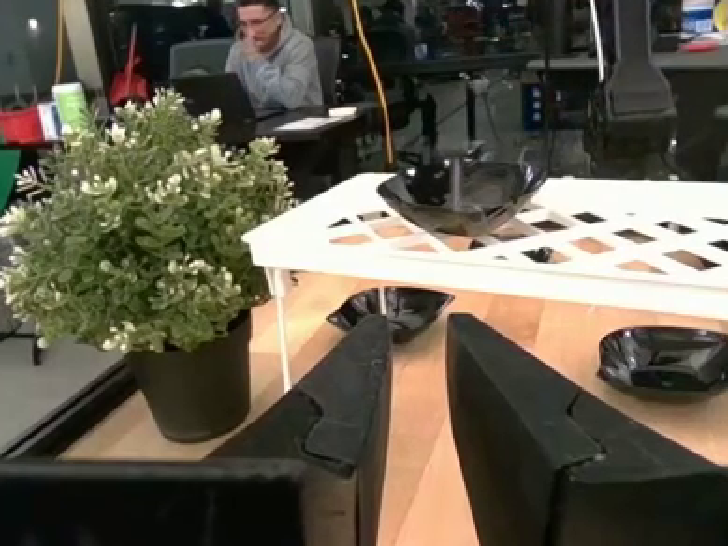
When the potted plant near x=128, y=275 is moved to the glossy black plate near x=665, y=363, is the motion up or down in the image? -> down
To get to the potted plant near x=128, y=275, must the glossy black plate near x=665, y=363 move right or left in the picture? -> left
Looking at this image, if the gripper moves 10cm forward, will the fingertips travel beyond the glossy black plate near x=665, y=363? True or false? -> false
